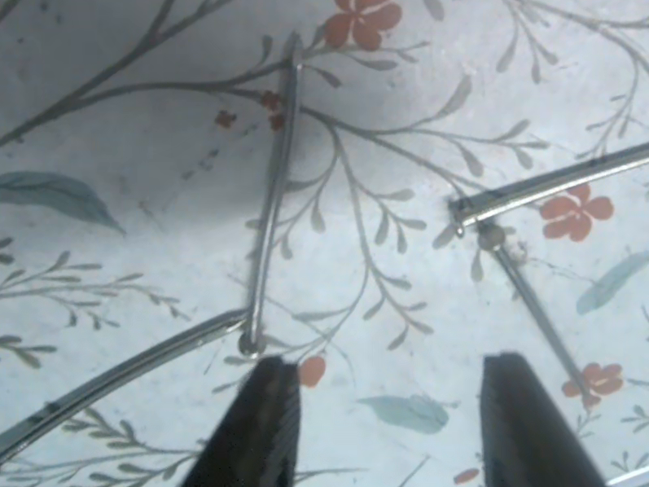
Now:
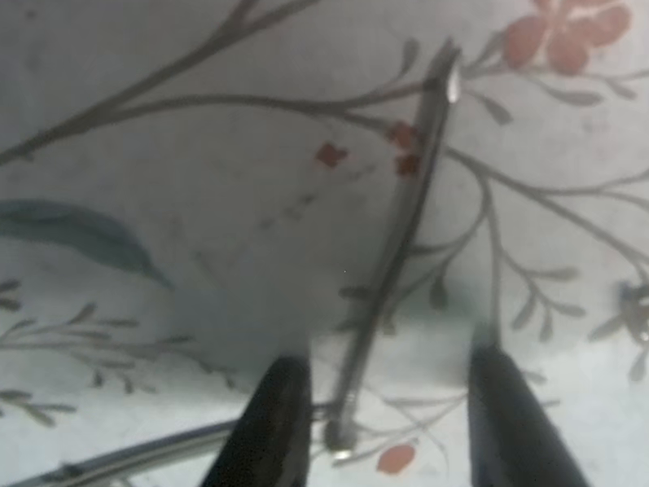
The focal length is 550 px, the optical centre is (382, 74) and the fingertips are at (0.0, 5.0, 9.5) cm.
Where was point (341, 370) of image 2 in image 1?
[249, 286]
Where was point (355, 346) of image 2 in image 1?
[256, 265]
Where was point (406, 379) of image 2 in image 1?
[307, 296]
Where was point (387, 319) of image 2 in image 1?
[283, 244]
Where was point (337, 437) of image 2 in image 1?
[250, 343]
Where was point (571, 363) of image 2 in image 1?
[426, 269]
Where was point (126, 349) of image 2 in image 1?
[93, 289]
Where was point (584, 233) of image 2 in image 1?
[409, 161]
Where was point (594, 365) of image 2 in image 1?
[443, 269]
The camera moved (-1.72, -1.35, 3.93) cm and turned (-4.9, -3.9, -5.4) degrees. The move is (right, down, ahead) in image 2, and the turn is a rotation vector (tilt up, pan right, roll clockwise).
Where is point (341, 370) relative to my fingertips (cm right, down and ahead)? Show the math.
In image 1: (249, 286)
Lens distortion: small
Corrected for the turn = (249, 286) rotated by (4.9, 3.9, 5.4) degrees = (275, 220)
Parallax in y = 220 - 370 = -150 px
Pixels from centre = 220 - 74 = 146 px
Depth = (focal length × move down - pixels from centre × move ahead) / parallax = (550 × (-1.35) - 146 × 3.93) / (-150) = (-742.5 - 573.78) / (-150) = -1316.28 / (-150) = 8.8 cm
Right of the camera ≈ -0.7 cm
Down from the camera ≈ 4.4 cm
From the fingertips = (right, down, depth) - fingertips = (-0.7, 4.4, 8.8) - (0.0, 5.0, 9.5) = (-0.7, -0.6, -0.7) cm
Is that point where the fingertips would close? yes
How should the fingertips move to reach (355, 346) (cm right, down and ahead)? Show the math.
In image 1: (256, 265)
Lens distortion: small
Corrected for the turn = (256, 265) rotated by (4.9, 3.9, 5.4) degrees = (283, 201)
Parallax in y = 201 - 346 = -145 px
Pixels from centre = 201 - 74 = 127 px
Depth = (focal length × move down - pixels from centre × move ahead) / parallax = (550 × (-1.35) - 127 × 3.93) / (-145) = (-742.5 - 499.11) / (-145) = -1241.61 / (-145) = 8.6 cm
Right of the camera ≈ -0.4 cm
Down from the camera ≈ 4.0 cm
From the fingertips = (right, down, depth) - fingertips = (-0.4, 4.0, 8.6) - (0.0, 5.0, 9.5) = (-0.4, -1.0, -0.9) cm
Is that point where the fingertips would close? maybe
